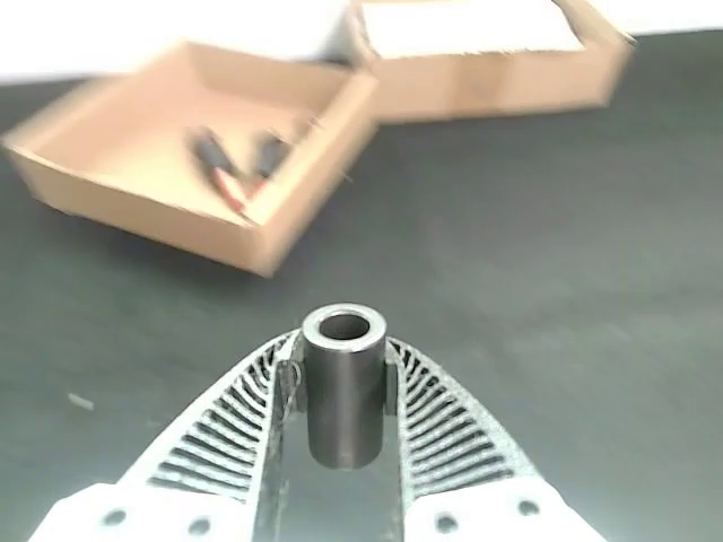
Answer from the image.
How wide must the gripper open to fit around the sleeve?
About 19 millimetres.
Estimate the actual length of the sleeve.
About 41 millimetres.
